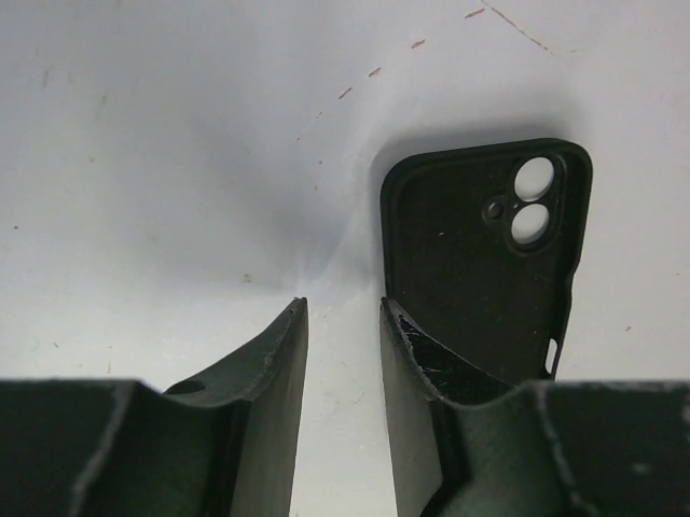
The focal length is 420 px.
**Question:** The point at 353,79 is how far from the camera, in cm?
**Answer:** 12.9 centimeters

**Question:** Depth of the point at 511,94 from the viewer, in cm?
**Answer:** 14.0 centimeters

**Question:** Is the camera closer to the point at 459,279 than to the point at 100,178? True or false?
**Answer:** False

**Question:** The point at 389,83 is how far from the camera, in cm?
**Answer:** 13.1 centimeters

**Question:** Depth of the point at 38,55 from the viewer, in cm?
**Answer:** 11.2 centimeters

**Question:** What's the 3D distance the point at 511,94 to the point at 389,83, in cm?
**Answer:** 4.2 centimeters

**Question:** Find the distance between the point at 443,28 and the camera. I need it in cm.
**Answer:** 12.7 centimeters

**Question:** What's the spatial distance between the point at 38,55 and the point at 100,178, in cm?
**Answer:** 3.5 centimeters

